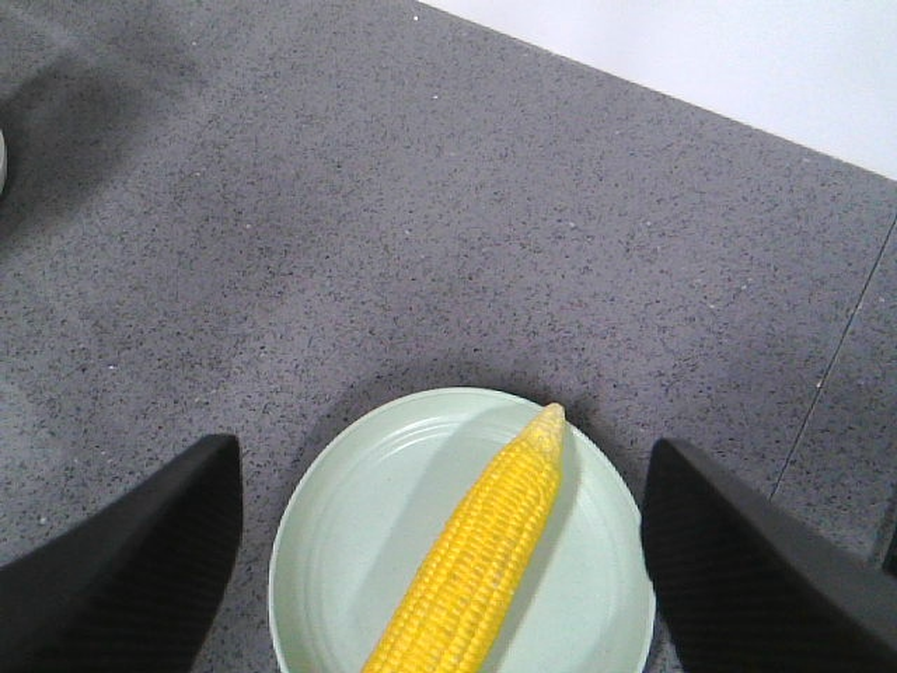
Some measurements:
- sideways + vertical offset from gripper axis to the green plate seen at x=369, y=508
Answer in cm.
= 4.3 left and 17.0 down
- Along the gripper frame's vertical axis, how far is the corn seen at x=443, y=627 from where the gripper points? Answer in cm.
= 17.6 down
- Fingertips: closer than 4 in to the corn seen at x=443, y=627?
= No.
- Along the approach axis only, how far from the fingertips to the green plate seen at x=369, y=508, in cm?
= 22.4
